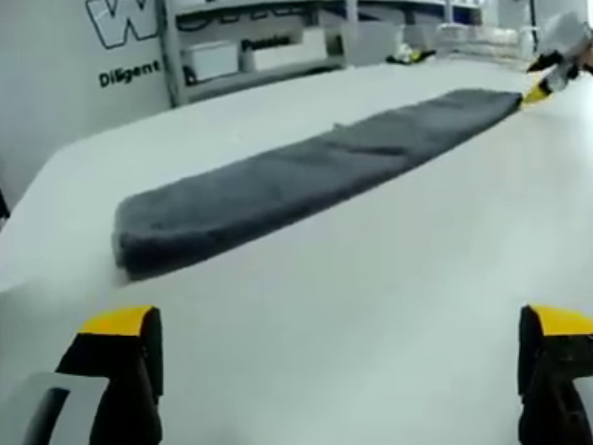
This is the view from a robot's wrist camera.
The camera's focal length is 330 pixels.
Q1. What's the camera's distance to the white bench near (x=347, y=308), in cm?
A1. Roughly 20.8 cm.

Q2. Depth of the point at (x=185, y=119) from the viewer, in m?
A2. Estimated at 0.841 m.

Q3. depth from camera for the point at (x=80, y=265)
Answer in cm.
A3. Looks like 29.0 cm.

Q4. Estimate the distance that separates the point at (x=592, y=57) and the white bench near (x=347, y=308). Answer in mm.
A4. approx 546 mm

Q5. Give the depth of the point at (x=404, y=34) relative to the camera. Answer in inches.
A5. Roughly 115.2 in from the viewpoint.

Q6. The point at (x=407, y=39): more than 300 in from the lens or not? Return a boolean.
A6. False

